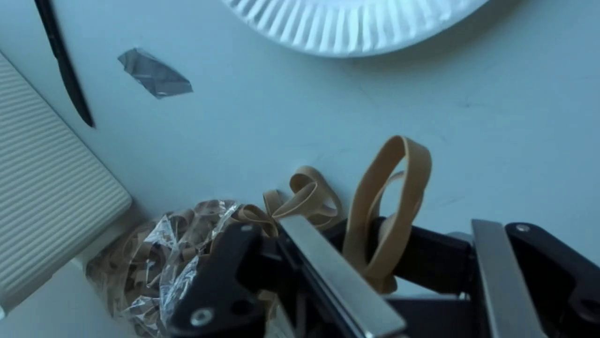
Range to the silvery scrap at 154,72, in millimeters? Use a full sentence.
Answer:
The silvery scrap at 154,72 appears at a camera distance of 308 mm.
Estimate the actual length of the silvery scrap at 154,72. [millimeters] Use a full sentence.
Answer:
From one end to the other, the silvery scrap at 154,72 is roughly 62 mm.
